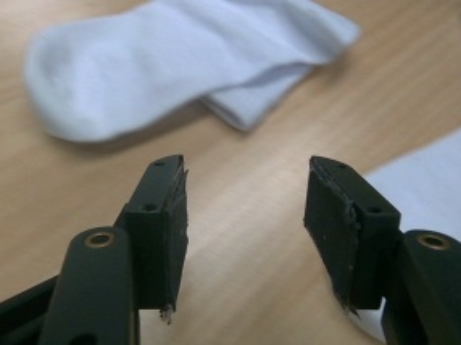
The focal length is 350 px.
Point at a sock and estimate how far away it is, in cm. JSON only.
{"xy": [118, 68], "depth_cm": 17.5}
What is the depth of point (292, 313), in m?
0.137
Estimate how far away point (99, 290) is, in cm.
6.1
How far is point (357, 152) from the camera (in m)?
0.174
